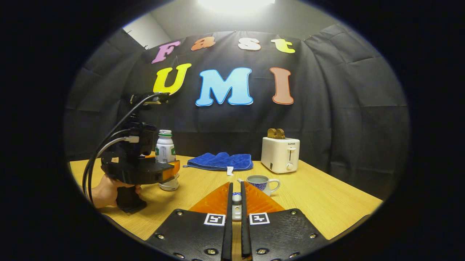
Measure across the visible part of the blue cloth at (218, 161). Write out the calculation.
Physical size ≈ 31.6 cm
Edges: (187, 161), (252, 161)
Size in the image = 252 − 187 = 65 px
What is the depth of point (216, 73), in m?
0.682
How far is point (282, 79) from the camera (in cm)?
66.2
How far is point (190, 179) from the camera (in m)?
0.373
